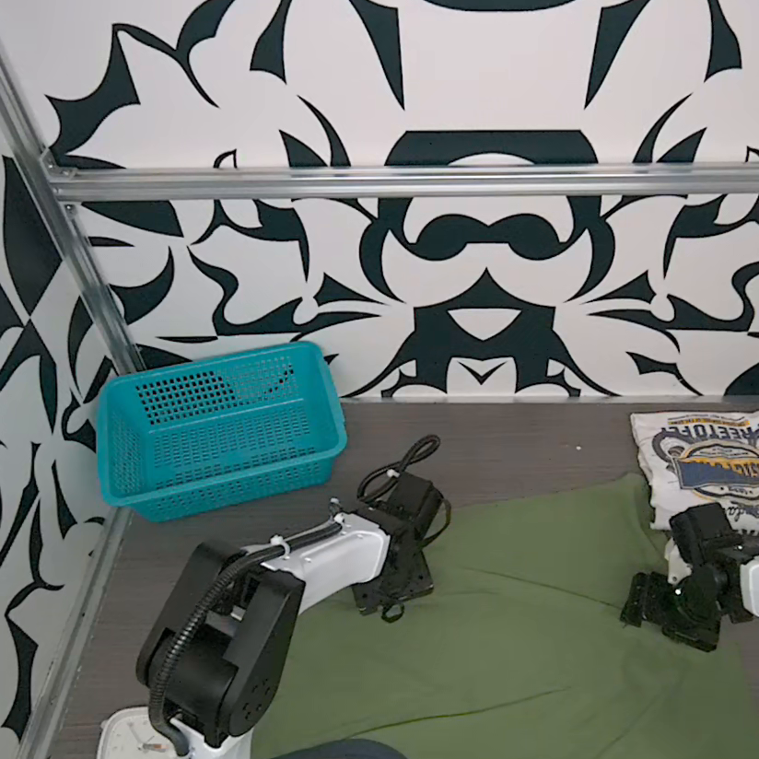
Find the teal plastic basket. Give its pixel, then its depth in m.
(177, 439), 1.183 m
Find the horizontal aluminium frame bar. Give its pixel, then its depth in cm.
(634, 180), 95.7 cm
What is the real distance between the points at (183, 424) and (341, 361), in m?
0.29
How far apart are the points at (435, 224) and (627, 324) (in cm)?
37.6
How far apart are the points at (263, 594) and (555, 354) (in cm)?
82.8
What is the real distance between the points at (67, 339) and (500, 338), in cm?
66.9
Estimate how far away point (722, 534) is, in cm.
77.7
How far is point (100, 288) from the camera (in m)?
1.07
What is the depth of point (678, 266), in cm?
108.2
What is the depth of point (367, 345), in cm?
118.4
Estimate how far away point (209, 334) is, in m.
1.18
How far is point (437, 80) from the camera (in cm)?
87.3
